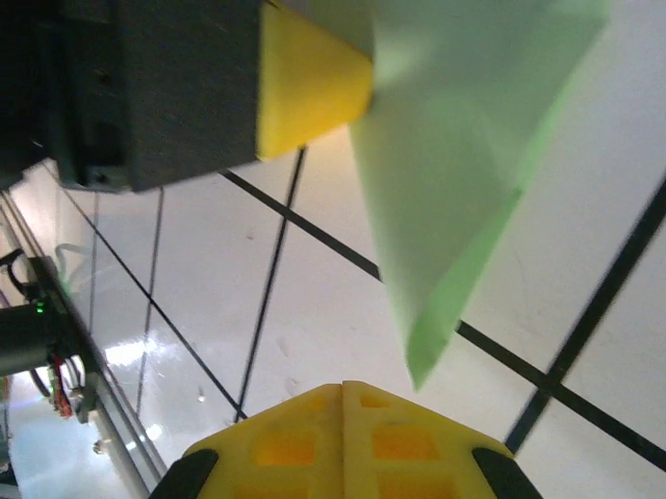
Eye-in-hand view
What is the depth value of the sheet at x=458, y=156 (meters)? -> 0.105 m.
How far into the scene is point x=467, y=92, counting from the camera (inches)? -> 4.0 in.
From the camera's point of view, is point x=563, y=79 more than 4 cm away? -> Yes.
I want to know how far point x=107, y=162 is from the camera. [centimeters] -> 11.0 cm.
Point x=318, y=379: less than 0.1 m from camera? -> No.
